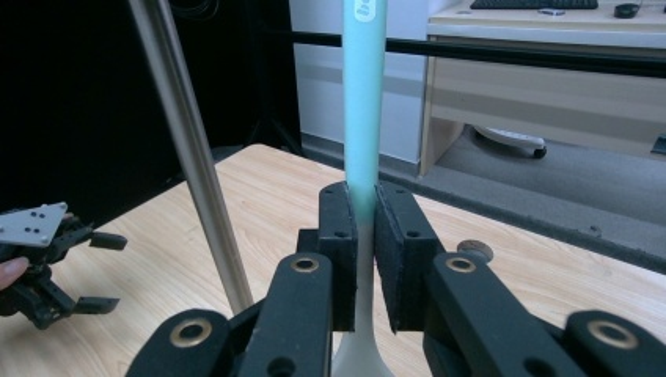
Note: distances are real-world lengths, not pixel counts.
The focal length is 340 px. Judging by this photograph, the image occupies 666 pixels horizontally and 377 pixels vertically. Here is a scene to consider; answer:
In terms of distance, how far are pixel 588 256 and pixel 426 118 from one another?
1185 mm

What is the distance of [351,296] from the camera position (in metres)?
0.081

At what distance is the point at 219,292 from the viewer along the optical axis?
459 millimetres

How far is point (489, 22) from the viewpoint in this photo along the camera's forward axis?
118.6 cm

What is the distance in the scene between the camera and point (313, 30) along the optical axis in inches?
64.11

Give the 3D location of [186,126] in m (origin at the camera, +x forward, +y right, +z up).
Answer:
(0.192, -0.083, 0.035)

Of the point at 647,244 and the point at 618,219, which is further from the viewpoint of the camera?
the point at 618,219

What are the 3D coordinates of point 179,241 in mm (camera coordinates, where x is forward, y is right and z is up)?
(553, -248, -86)

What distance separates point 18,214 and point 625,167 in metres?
2.201

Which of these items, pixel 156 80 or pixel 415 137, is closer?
pixel 156 80

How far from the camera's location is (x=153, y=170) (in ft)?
4.713

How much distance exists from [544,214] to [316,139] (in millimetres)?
1195

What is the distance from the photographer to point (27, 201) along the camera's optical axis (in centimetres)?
110.2

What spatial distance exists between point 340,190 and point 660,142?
1499mm

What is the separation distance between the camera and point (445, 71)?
1.427m

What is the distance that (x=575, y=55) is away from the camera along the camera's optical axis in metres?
0.874

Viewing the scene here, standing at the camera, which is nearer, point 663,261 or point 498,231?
point 498,231
